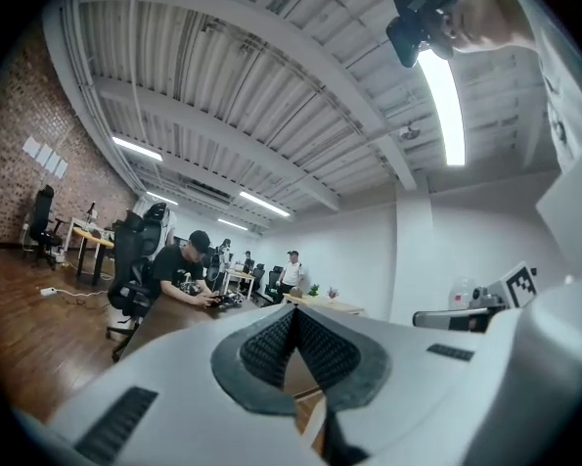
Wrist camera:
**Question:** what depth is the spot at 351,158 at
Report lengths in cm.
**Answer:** Estimated at 213.1 centimetres.

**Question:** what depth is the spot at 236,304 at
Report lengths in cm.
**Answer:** Estimated at 116.5 centimetres.

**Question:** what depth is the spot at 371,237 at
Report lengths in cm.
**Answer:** Estimated at 250.6 centimetres.

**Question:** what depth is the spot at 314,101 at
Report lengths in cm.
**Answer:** Estimated at 140.3 centimetres.

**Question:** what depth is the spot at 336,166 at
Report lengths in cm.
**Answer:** Estimated at 241.4 centimetres.

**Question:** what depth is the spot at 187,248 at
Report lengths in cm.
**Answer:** Estimated at 101.2 centimetres.

